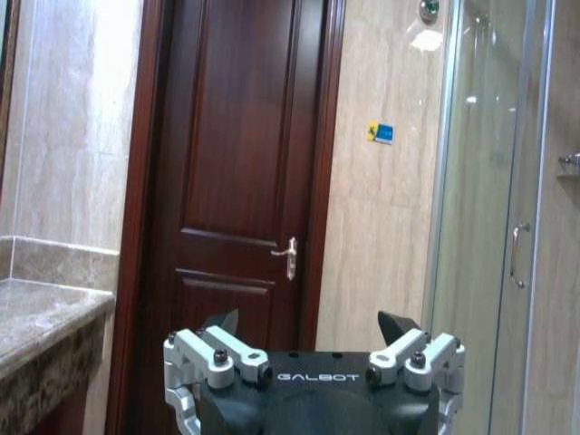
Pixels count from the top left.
Find the distance between the spot at pixel (77, 252) and the camera.
Options: 12.4 ft | 6.8 ft | 3.7 ft | 22.7 ft
3.7 ft
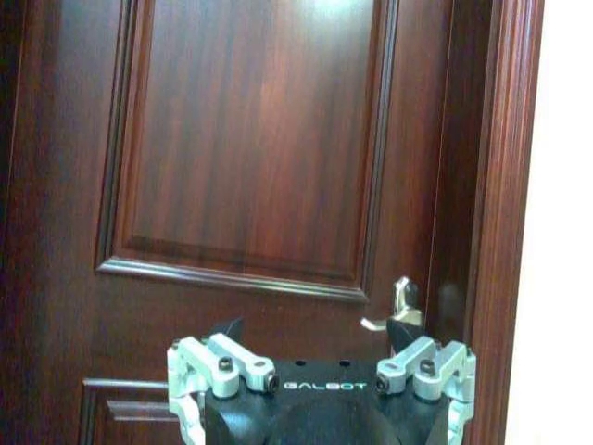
Find the distance between the spot at pixel (488, 108) and the camera.
Options: 1.6 ft | 2.5 ft
1.6 ft
